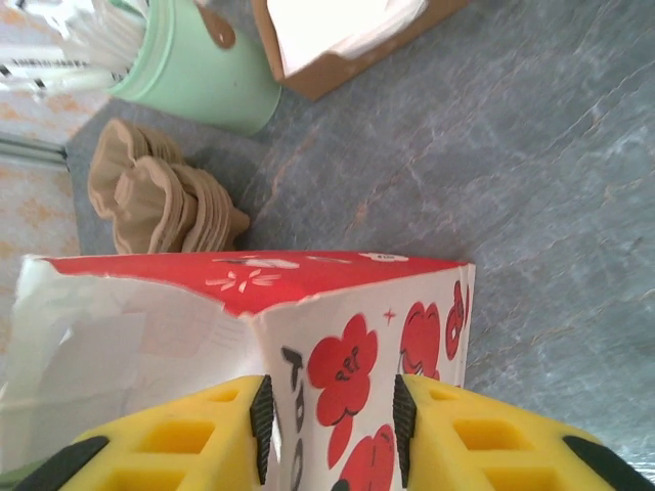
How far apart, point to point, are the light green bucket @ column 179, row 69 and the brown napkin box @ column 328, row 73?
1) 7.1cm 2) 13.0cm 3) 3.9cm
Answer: 2
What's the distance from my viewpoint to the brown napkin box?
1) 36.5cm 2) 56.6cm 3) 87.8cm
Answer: 1
